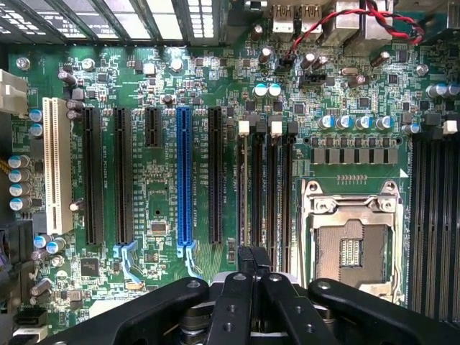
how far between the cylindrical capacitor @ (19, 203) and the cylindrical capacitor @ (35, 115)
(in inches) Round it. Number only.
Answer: 2
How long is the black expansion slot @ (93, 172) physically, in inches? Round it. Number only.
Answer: 3
